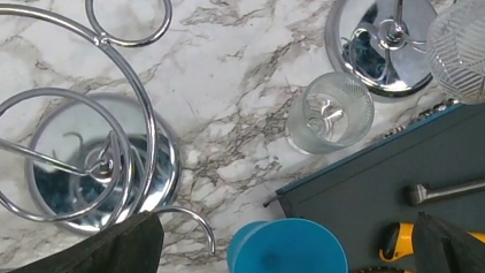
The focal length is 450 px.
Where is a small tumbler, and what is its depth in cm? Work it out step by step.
Position in the image: (331, 116)
Edge pixels: (311, 82), (344, 146)
Apparent span = √((344 − 311)² + (146 − 82)²) = 72 px
Physical span ≈ 6.6 cm
Distance = focal length × physical span ÷ apparent span = 450 × 6.6 ÷ 72 = 41.2 cm
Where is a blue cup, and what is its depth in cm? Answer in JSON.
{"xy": [287, 266], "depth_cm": 36.2}
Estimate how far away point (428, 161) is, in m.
0.50
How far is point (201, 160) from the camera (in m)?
0.48
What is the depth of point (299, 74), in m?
0.52
